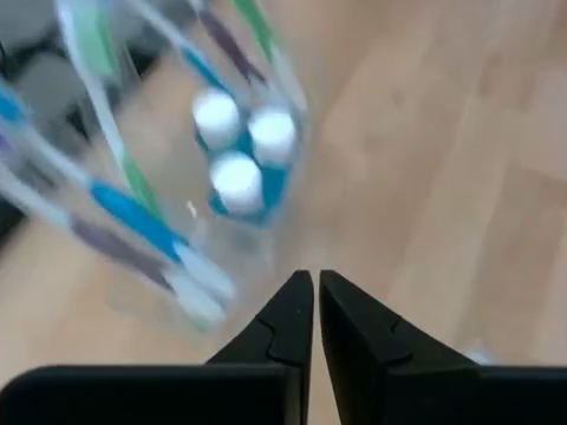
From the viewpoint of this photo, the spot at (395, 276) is 0.26 m away.
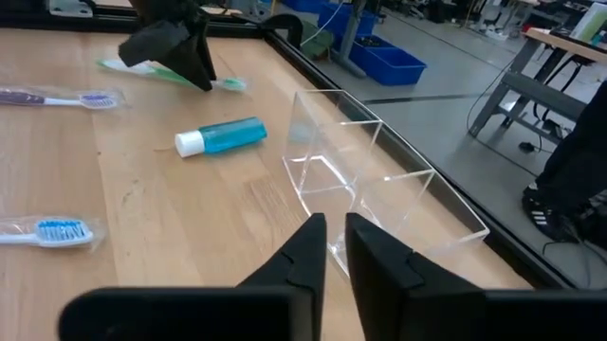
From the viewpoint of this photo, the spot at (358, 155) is 0.36 m away.
